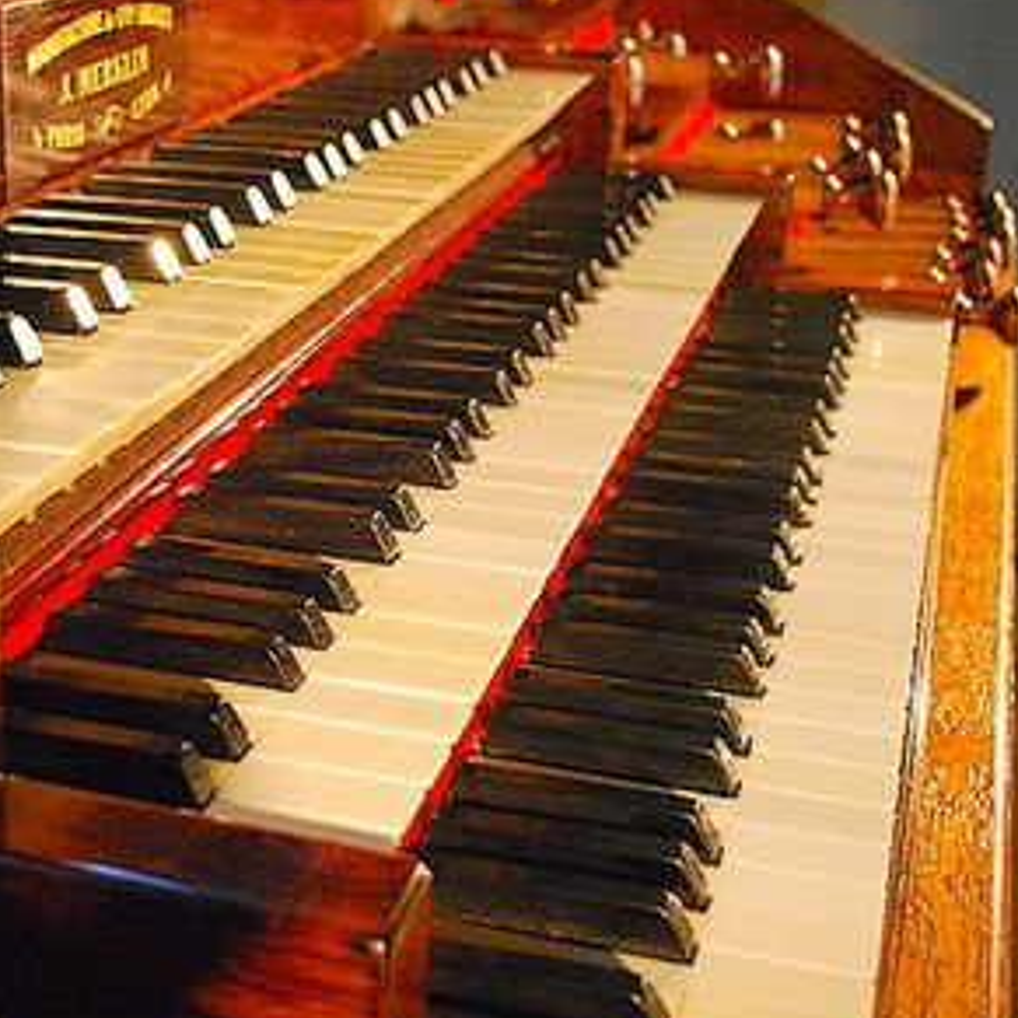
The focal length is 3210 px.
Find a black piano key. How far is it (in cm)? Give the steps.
Location: (568, 848)
Edges: (432, 820), (704, 876)
Size in the image = sqrt((704 - 432)^2 + (876 - 820)^2) = 278 px
Actual size: about 8.1 cm
Distance from the camera = focal length * actual size / size in the image = 3210 * 8.1 / 278 = 93.5 cm
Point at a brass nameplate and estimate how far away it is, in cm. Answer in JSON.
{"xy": [89, 68], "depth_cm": 123.2}
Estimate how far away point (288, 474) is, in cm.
110.7
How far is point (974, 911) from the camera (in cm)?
97.0
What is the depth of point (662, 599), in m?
1.106
